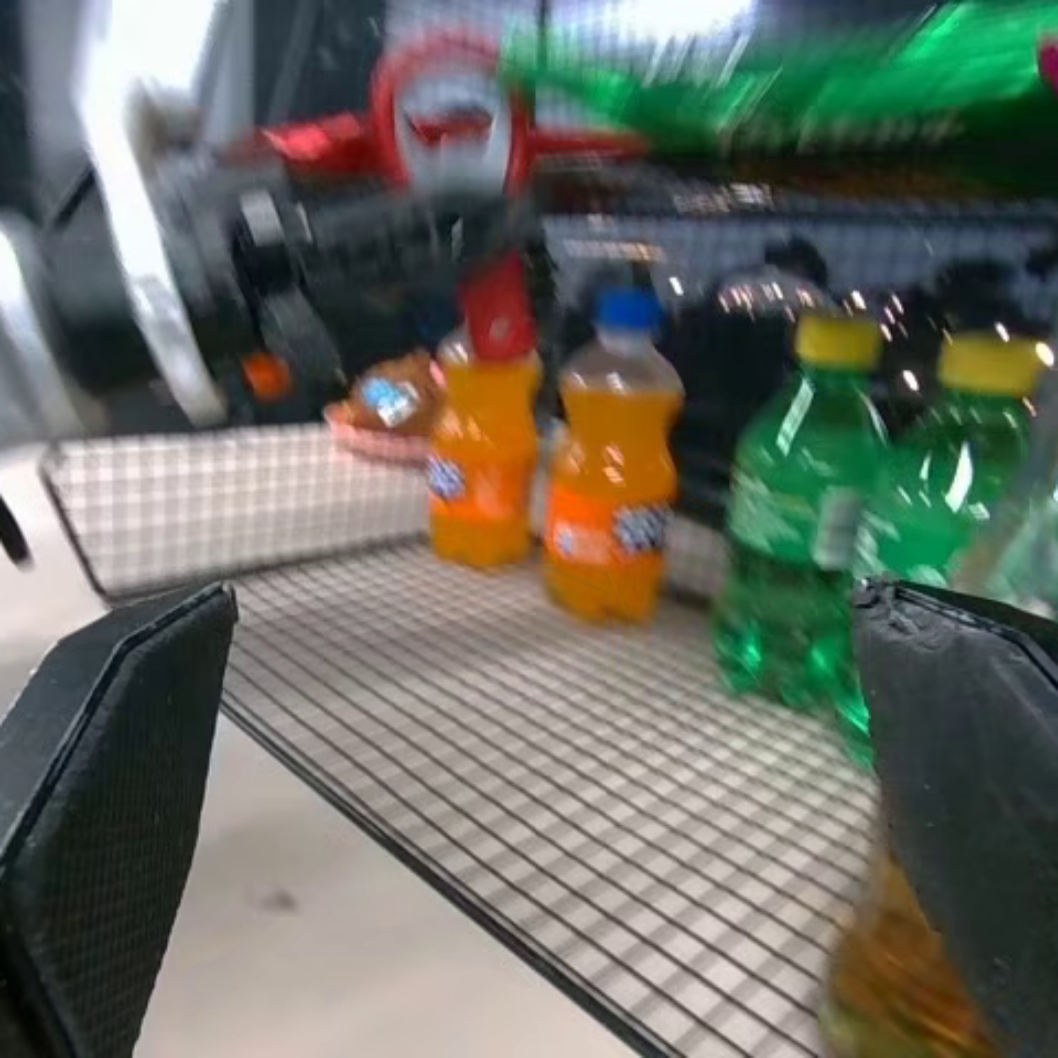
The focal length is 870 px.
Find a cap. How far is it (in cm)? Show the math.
Location: (986, 364)
Edge pixels: (988, 392), (995, 333)
Span in the image = sqrt((995 - 988)^2 + (392 - 333)^2) = 59 px
Actual span: about 2.0 cm
Depth = focal length * actual span / span in the image = 870 * 2.0 / 59 = 29.5 cm
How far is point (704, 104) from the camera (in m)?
0.210
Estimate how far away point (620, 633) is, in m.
0.421
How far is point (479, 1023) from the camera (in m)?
0.202
